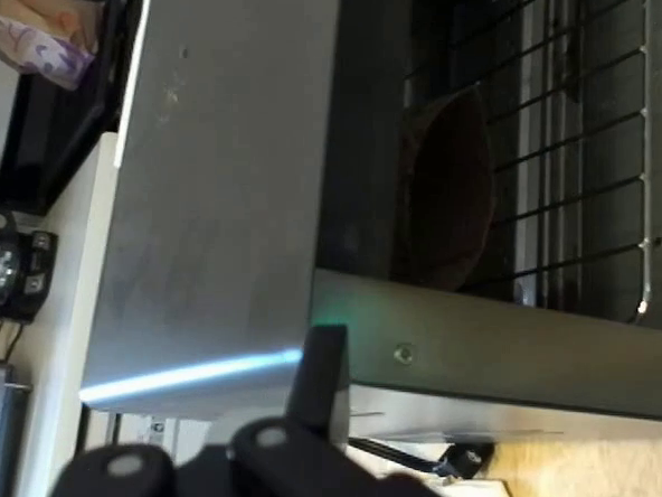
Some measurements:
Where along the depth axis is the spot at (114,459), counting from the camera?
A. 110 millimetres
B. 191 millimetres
A
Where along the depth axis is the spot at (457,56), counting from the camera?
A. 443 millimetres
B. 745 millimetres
A
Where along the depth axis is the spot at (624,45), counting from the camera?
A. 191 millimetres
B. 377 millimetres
B
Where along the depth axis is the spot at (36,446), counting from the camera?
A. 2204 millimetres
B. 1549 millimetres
B
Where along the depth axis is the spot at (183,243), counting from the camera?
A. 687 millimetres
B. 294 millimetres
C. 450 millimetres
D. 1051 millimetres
B
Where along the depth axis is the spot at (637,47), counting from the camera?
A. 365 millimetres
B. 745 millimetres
A
